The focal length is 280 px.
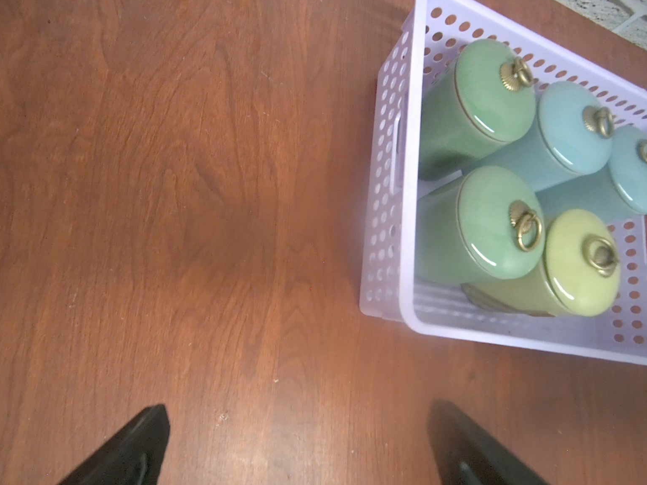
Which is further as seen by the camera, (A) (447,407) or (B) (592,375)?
(B) (592,375)

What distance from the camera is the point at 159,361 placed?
0.192m

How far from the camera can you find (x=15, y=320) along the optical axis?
0.167 m

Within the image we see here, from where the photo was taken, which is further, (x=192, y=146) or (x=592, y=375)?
(x=592, y=375)

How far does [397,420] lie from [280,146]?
0.250 metres

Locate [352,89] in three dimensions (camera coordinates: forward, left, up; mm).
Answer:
(292, -28, 144)

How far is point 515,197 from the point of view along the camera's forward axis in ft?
0.701

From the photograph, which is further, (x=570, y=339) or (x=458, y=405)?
(x=570, y=339)

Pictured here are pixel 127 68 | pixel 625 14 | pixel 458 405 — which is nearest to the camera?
pixel 127 68

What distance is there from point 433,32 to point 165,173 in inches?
10.31

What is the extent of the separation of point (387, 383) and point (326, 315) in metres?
0.080

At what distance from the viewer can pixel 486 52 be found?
0.231 meters

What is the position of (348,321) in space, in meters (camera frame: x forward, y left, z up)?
(0.250, -0.020, -0.066)

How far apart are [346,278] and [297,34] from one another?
0.744 ft

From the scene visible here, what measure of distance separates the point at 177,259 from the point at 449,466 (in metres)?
0.200

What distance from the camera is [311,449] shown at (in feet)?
0.725

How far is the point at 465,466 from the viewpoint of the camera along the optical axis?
0.080 meters

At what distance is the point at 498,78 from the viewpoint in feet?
0.744

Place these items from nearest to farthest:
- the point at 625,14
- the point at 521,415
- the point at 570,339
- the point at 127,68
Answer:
the point at 127,68, the point at 521,415, the point at 570,339, the point at 625,14

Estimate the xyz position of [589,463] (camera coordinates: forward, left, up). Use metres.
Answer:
(0.322, -0.286, -0.224)

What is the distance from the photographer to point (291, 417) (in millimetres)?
219

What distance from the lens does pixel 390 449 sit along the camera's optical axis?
24.5 centimetres

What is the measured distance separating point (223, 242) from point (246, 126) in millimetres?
99
